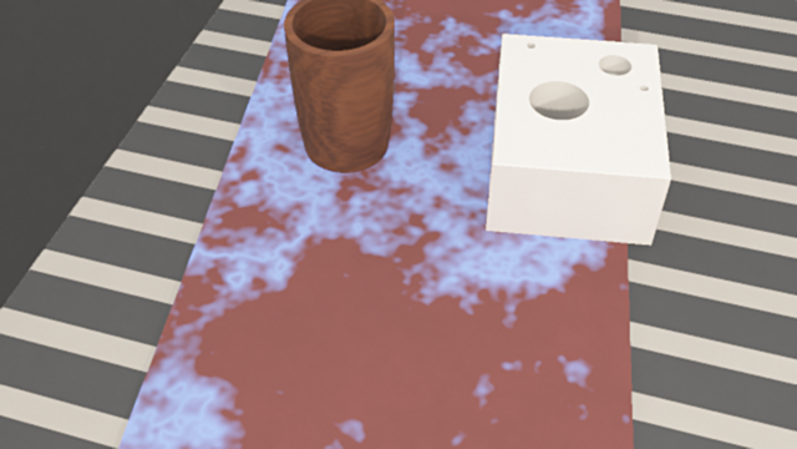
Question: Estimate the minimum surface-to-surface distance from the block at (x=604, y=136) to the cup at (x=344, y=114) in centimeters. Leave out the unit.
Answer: 5.8

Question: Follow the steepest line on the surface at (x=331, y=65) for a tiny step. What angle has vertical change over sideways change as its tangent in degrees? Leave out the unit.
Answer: 90

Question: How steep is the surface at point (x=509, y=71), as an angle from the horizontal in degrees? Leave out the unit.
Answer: 0

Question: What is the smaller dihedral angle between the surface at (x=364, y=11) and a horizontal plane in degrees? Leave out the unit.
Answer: 90

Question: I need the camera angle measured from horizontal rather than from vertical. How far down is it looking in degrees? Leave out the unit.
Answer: 48

